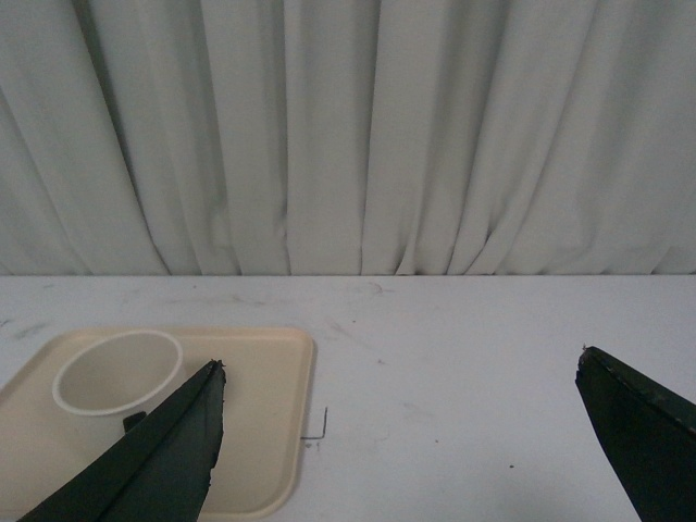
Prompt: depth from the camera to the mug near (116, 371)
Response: Roughly 0.392 meters.

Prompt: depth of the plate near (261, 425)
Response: Roughly 0.402 meters.

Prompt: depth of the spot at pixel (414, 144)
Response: Roughly 0.492 meters.

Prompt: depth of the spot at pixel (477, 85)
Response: Roughly 0.480 meters.

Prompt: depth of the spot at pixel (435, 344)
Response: Roughly 0.499 meters.

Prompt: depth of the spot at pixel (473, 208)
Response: Roughly 0.545 meters.

